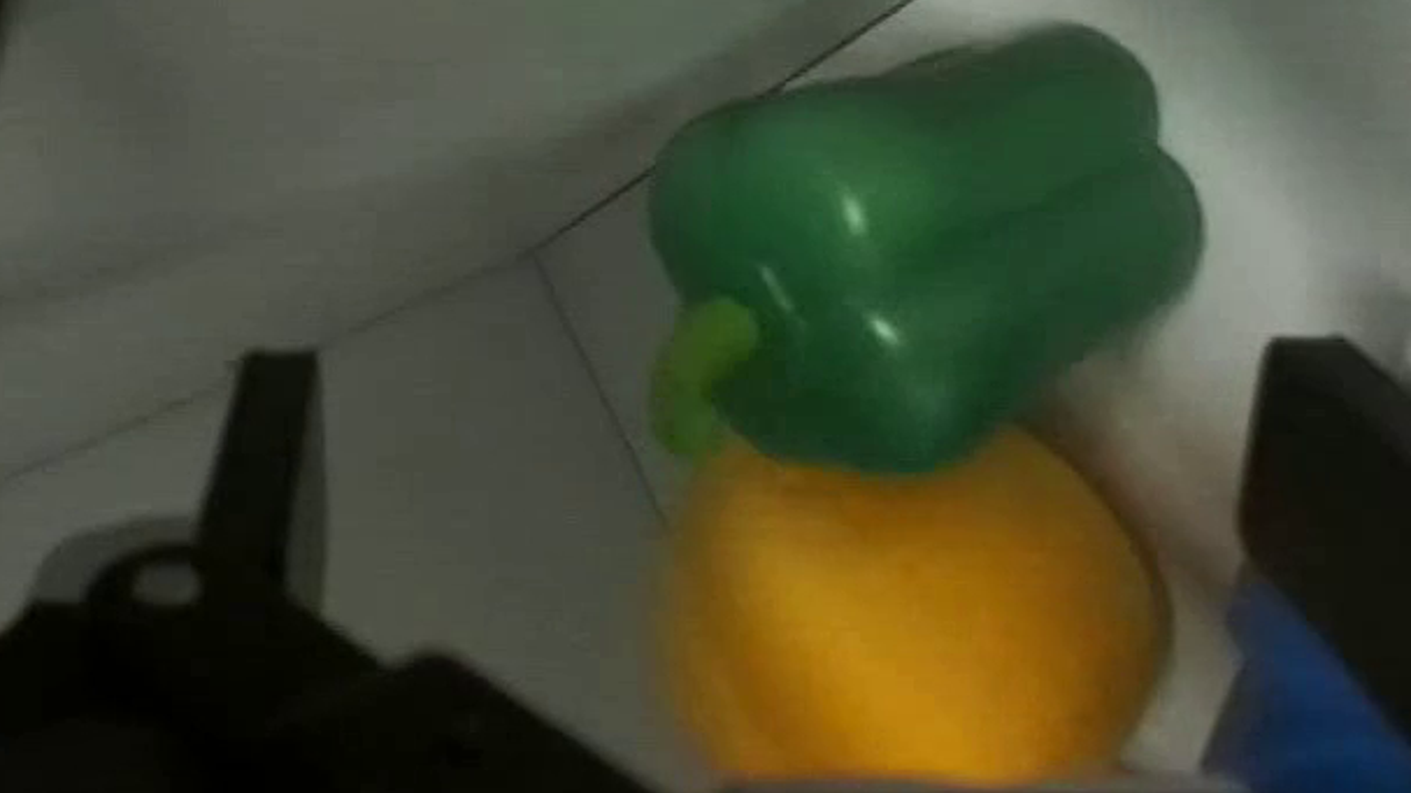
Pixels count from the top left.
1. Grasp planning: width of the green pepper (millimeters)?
41 millimeters
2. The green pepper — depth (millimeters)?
177 millimeters
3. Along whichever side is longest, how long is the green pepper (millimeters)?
63 millimeters
